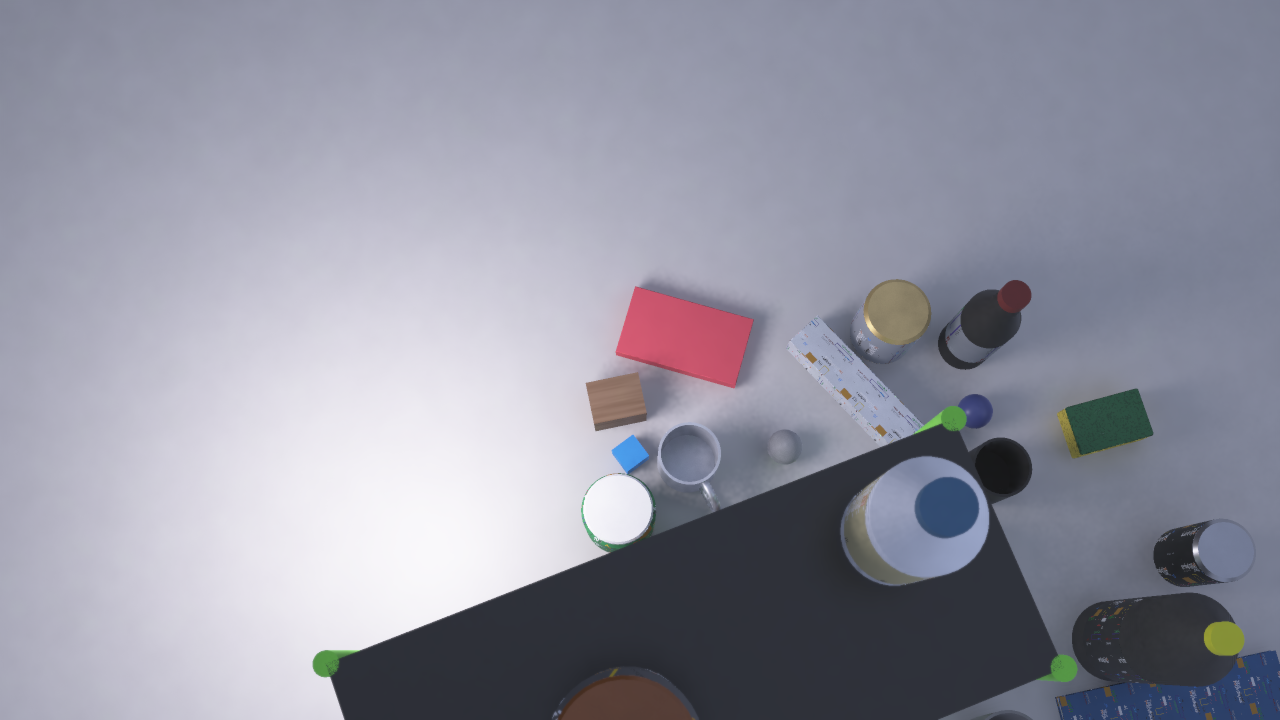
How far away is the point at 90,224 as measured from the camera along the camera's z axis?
1.635 meters

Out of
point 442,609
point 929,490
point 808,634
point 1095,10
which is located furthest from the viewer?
point 1095,10

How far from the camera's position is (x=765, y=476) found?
1.573 m

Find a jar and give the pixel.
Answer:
[618, 511]

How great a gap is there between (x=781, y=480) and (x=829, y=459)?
61 mm

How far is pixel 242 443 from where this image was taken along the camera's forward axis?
5.186 ft

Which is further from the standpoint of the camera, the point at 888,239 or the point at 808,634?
the point at 888,239

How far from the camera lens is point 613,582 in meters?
0.840

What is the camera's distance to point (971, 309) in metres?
1.460

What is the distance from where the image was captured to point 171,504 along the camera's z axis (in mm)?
1566

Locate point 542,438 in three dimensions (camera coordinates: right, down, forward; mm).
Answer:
(-112, 90, 1582)

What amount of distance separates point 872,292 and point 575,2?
531mm

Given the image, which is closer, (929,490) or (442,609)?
(929,490)

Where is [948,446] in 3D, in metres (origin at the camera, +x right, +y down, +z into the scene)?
(0.192, 0.054, 0.857)

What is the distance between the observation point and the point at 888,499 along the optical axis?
728mm

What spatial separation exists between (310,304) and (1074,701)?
975 millimetres

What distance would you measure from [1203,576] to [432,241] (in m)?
0.934

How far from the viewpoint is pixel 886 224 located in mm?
1635
